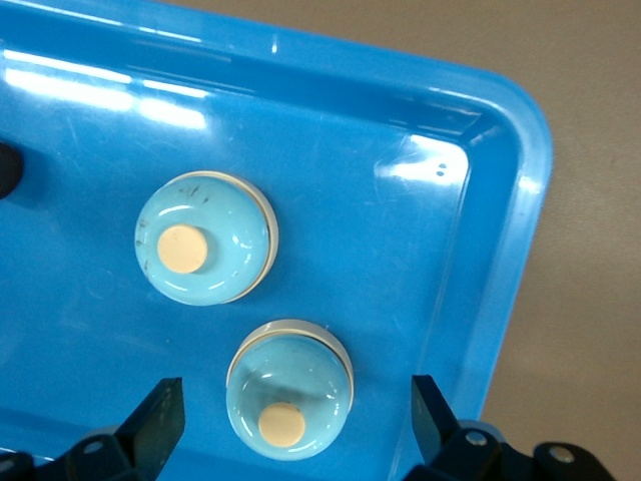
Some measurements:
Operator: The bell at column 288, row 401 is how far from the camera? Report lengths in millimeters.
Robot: About 164 millimeters
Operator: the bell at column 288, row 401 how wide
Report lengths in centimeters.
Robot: About 5.8 centimeters
